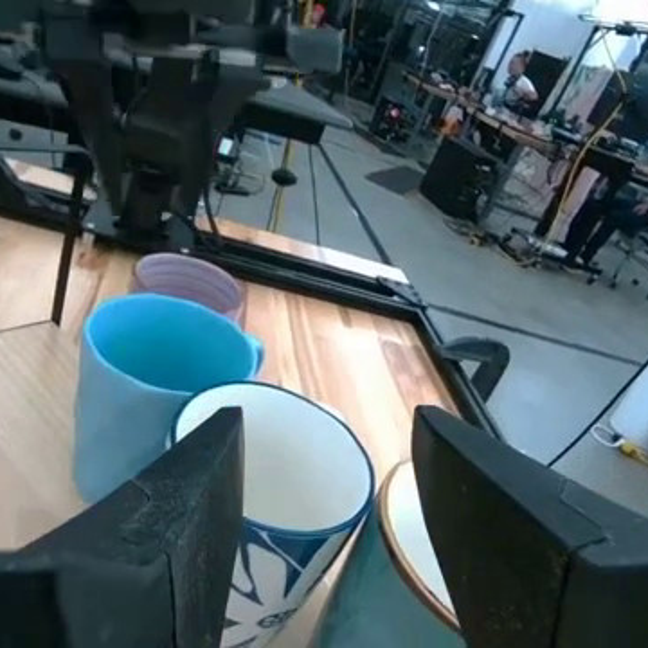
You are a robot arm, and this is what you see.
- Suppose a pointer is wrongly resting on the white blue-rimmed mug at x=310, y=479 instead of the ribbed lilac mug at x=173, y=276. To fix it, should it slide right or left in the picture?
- left
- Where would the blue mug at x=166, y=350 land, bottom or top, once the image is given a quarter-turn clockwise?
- top
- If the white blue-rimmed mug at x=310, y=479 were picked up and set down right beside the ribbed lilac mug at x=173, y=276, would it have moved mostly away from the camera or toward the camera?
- away from the camera
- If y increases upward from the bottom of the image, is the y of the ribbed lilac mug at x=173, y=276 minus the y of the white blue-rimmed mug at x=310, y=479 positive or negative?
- positive
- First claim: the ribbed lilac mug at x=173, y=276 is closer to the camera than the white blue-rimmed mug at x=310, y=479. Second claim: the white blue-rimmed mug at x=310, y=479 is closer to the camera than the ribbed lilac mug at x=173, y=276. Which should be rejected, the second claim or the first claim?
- the first claim
